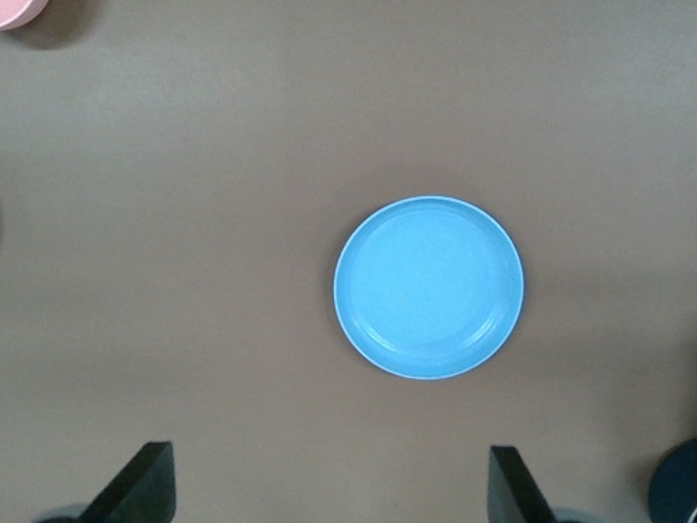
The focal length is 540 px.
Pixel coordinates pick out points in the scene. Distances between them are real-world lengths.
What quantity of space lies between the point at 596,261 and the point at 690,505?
10.73 inches

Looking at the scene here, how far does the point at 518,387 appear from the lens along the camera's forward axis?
1.971ft

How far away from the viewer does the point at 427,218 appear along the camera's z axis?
56.2cm

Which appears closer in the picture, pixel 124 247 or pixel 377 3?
pixel 377 3

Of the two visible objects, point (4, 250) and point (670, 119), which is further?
point (4, 250)

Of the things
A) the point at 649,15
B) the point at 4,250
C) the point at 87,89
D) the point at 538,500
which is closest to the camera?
the point at 538,500

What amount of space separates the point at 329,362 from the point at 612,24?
0.461 metres

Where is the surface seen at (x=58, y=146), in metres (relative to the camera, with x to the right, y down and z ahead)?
(-0.306, -0.121, 0.574)

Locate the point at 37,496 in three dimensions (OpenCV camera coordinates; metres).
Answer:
(-0.378, 0.286, 0.660)

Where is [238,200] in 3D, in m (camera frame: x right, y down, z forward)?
(-0.117, -0.065, 0.575)

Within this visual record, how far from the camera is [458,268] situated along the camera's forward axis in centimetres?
57.1

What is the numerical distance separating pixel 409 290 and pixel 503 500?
453 millimetres

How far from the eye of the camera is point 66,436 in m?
0.642

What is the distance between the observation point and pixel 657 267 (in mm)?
565

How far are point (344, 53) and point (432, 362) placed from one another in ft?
1.116

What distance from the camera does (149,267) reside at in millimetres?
595

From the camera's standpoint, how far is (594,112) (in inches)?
21.16

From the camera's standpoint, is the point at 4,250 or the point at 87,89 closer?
the point at 87,89

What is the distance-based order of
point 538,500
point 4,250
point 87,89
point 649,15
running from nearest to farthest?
point 538,500, point 649,15, point 87,89, point 4,250

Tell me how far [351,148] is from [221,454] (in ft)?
1.270

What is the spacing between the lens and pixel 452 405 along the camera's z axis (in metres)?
0.609

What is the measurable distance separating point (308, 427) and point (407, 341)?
0.157 meters

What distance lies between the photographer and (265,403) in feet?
2.034
